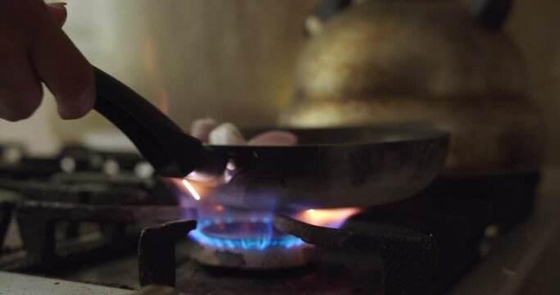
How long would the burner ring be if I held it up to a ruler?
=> Around 4.1 inches
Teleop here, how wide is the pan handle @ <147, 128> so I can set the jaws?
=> Around 1.3 inches
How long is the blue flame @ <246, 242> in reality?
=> Around 3.8 inches
